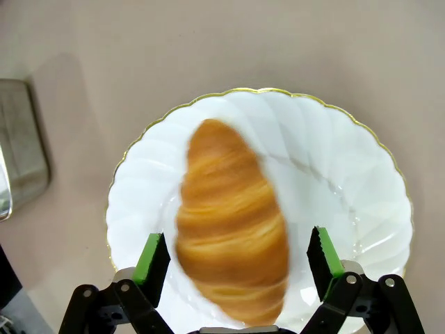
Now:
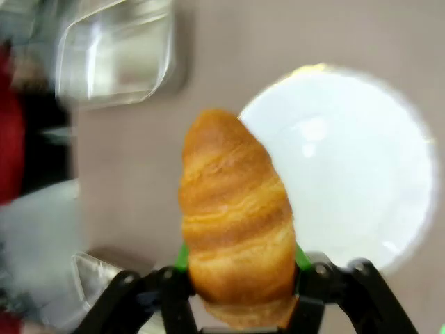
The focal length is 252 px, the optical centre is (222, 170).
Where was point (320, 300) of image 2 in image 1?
on the gripper
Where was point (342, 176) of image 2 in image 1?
hidden
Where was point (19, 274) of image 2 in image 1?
out of view
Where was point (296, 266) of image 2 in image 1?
on the gripper
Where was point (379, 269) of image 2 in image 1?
hidden
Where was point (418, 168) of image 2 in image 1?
[384, 193]
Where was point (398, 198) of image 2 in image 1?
[363, 243]
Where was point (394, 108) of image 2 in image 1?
[313, 120]
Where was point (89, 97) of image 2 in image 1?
out of view
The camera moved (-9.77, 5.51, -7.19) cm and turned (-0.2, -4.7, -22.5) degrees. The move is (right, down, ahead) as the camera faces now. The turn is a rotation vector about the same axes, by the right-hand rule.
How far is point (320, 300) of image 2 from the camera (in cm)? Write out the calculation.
Same point in image 1: it moves with the camera, so can't triangulate
Depth by eye ≈ 8.0 cm
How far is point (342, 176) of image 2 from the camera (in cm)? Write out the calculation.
Same point in image 1: hidden, so can't triangulate
Depth by eye ≈ 23.3 cm
